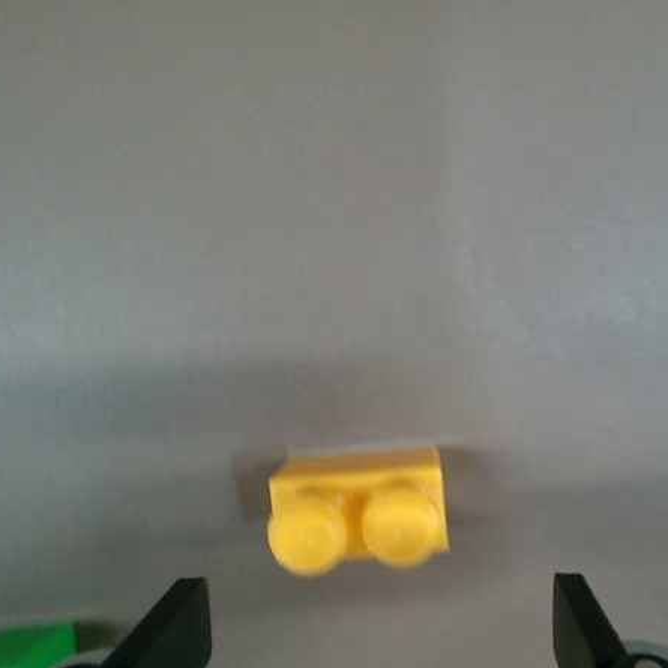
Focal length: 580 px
Q: distance from fingertips to the yellow block? Roughly is fine.
A: 42 mm
